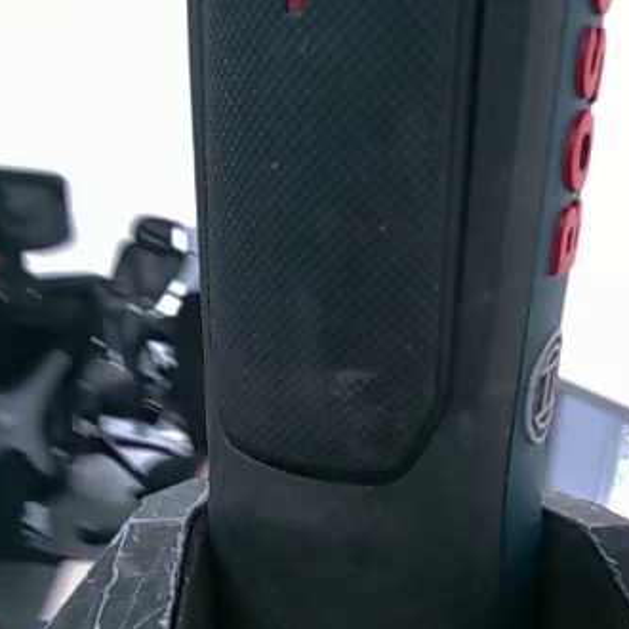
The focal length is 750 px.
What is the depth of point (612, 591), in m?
0.07
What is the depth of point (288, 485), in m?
0.07
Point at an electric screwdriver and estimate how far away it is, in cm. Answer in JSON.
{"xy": [395, 115], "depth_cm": 5.6}
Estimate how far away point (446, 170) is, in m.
0.06
